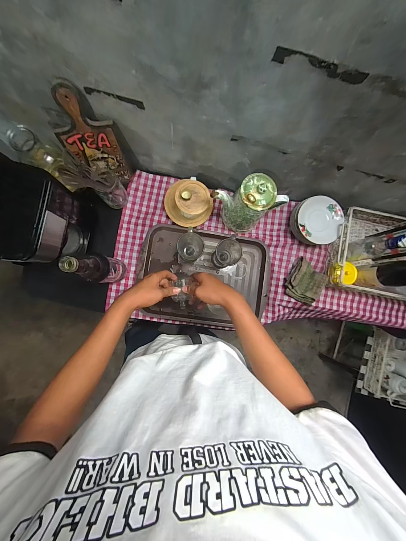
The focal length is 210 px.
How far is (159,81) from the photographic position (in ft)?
1.29

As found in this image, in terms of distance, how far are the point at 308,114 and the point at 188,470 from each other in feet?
1.86

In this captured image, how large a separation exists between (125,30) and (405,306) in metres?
1.04

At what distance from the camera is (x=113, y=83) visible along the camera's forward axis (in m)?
0.42

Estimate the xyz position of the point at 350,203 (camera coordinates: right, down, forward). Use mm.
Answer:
(465, -210, 656)

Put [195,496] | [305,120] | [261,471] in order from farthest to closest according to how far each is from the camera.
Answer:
[305,120]
[261,471]
[195,496]

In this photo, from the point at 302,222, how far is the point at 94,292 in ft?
2.24

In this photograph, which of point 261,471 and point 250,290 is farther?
point 250,290

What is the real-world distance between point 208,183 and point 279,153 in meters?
0.25

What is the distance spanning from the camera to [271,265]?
717 millimetres

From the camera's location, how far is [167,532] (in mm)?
145

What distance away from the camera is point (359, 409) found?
1403 mm

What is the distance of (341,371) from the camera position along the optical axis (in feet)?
5.04

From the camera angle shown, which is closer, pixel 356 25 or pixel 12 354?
pixel 356 25

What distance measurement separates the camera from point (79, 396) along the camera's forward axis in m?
0.34

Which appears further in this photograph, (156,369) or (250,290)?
(250,290)

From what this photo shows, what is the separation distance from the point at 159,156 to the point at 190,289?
0.43 metres

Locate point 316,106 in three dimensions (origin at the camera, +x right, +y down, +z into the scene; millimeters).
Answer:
(207, -300, 383)

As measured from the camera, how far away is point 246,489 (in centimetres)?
17.1

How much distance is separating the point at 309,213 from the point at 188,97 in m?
0.46

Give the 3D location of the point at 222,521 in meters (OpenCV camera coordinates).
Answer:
(0.014, 0.184, 0.153)

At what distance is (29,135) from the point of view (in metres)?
0.50

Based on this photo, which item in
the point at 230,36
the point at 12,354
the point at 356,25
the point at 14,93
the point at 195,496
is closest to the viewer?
the point at 195,496
